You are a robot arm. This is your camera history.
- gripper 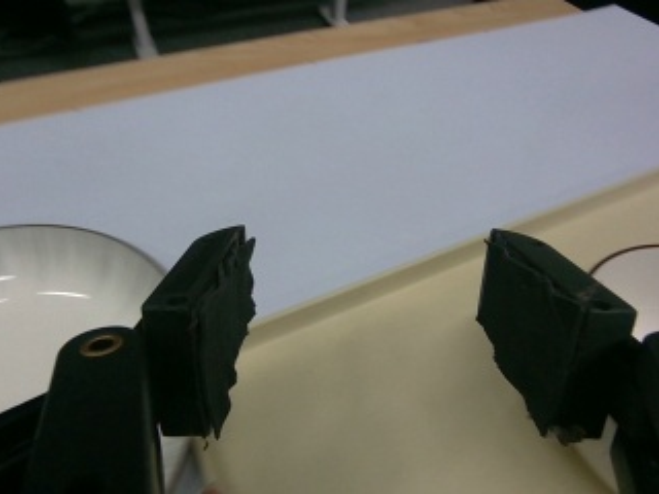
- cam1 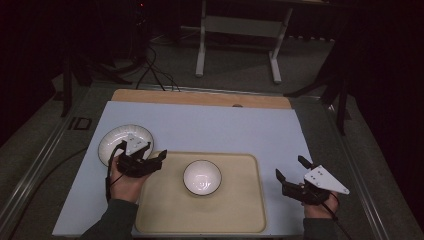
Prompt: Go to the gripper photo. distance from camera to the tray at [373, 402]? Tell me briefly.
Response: It's 205 mm away.

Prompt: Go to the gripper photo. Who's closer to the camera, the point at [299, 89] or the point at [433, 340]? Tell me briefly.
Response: The nearer one is the point at [433, 340].

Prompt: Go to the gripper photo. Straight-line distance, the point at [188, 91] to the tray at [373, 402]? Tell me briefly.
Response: ~286 mm

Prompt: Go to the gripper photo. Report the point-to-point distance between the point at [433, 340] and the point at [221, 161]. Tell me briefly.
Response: It's about 186 mm.

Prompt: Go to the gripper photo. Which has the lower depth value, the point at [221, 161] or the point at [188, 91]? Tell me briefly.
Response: Pretty sure it's the point at [221, 161].

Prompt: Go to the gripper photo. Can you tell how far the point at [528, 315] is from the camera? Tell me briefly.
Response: Its depth is about 82 mm.

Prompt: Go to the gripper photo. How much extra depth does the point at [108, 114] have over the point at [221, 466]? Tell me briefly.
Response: Roughly 155 mm.

